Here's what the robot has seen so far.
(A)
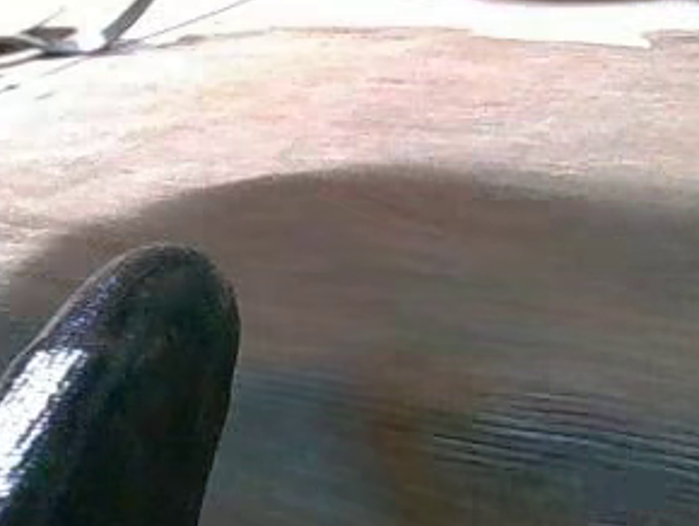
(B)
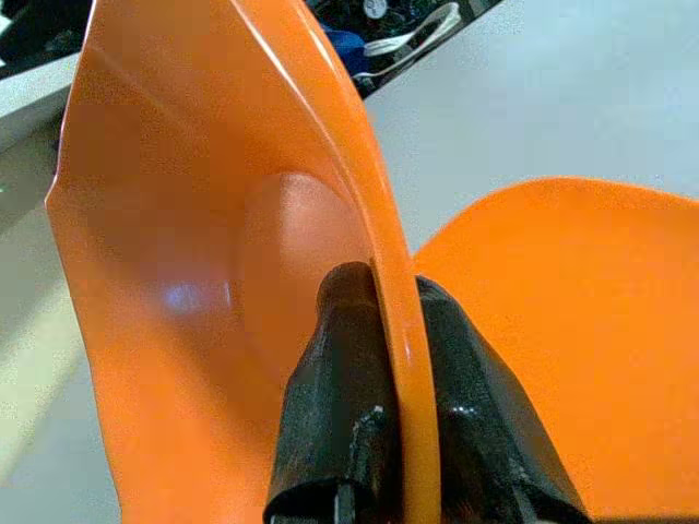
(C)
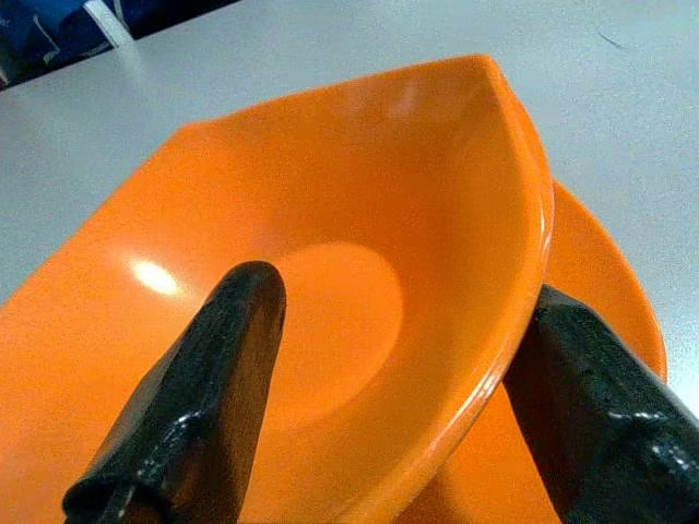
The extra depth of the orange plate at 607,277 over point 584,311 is 58 mm.
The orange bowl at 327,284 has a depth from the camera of 171 mm.
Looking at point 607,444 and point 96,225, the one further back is point 96,225.
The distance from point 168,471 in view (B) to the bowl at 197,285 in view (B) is 69 mm.
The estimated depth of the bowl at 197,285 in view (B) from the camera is 174 mm.
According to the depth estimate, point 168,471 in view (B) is 161 mm from the camera.
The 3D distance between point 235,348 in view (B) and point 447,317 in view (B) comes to 119 mm.
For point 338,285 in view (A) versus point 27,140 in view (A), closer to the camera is point 338,285 in view (A).
